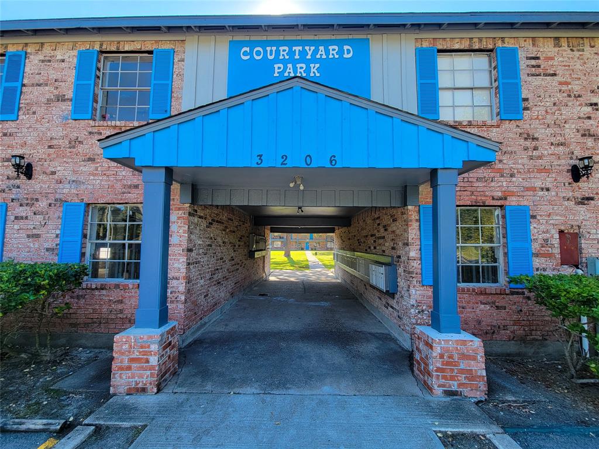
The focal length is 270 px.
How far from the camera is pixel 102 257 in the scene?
5254mm

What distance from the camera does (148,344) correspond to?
328 cm

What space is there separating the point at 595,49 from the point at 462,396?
23.0ft

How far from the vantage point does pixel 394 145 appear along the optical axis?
3496mm

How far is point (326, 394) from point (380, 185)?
10.8 ft

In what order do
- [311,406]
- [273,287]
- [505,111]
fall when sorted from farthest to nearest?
[273,287]
[505,111]
[311,406]

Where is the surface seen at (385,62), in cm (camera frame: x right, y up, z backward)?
(171, 322, -535)

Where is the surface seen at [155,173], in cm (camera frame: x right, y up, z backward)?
(-193, 69, -362)

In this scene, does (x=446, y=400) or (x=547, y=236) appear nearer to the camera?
(x=446, y=400)

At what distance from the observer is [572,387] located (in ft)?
12.1

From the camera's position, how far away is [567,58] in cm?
525

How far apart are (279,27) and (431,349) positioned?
6276mm

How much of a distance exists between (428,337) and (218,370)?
2948 mm

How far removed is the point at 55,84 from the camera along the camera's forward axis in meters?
5.39

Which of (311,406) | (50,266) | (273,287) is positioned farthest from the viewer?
(273,287)

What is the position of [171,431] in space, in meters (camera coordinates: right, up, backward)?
(-1.27, -2.06, -2.67)

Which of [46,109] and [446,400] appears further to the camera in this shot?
[46,109]

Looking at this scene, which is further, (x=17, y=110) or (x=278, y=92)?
(x=17, y=110)

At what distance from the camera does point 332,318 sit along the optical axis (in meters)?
6.54

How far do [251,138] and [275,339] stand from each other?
3.64 metres

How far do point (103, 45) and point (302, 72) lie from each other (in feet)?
13.6

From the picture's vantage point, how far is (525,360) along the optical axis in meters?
4.67

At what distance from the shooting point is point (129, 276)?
521 cm
